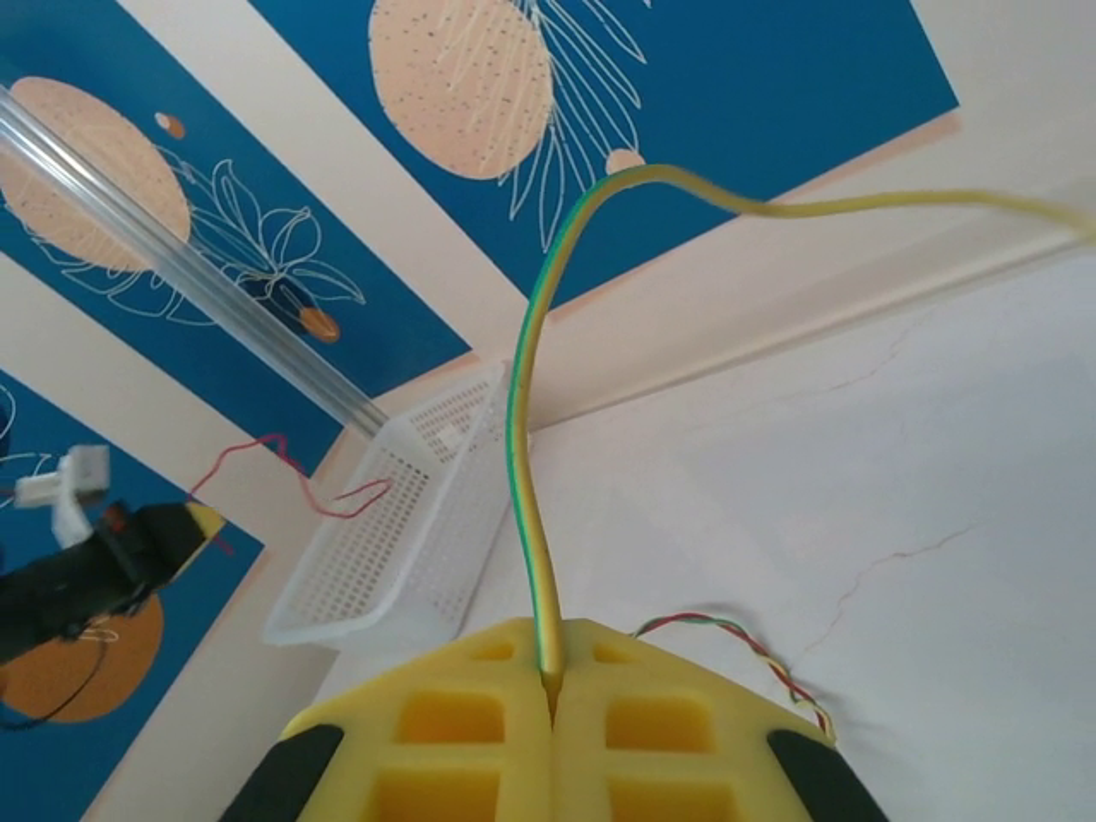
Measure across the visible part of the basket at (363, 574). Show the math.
Actual size: about 34.5 cm
Edge pixels: (350, 647), (505, 365)
Size in pixels = sqrt((505 - 350)^2 + (647 - 365)^2) = 322 px
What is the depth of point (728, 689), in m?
0.072
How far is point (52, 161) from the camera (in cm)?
78.6
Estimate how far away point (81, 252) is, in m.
0.803
